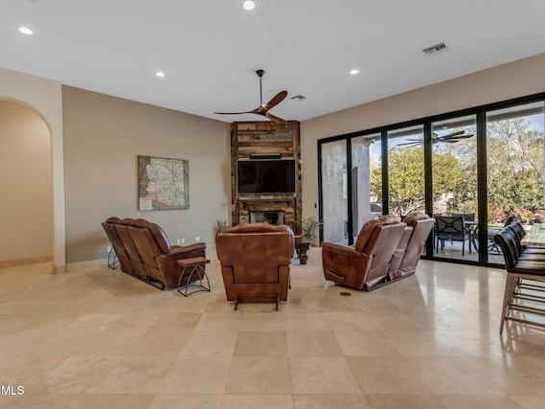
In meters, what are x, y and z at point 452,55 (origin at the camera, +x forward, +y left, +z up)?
(4.36, -2.79, 2.32)

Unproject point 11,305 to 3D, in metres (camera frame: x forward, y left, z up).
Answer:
(3.31, 3.31, -1.27)

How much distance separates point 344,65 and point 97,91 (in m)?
4.73

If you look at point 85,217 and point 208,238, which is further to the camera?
point 208,238

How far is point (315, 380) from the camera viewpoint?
76.4 inches

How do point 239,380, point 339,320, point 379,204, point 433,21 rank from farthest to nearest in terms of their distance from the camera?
point 379,204
point 433,21
point 339,320
point 239,380

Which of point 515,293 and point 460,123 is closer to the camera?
point 515,293

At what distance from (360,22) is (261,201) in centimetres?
479

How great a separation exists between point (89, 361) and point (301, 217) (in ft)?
19.7

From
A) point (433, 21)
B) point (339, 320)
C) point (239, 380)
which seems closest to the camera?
point (239, 380)

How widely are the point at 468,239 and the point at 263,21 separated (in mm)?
5264

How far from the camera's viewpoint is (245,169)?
728 centimetres

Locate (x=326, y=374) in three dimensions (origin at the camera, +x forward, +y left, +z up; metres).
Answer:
(2.02, -0.39, -1.24)

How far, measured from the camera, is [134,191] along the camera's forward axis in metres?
5.82

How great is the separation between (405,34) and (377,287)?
3.50 meters

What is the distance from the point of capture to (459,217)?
5381 millimetres

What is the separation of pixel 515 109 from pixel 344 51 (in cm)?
322

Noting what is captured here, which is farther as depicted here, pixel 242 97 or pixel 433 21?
pixel 242 97

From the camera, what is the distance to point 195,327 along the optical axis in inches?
108

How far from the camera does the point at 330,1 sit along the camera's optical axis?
306 centimetres

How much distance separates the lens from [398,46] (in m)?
4.05

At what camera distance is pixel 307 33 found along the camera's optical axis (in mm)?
3634

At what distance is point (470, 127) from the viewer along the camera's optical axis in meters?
5.28
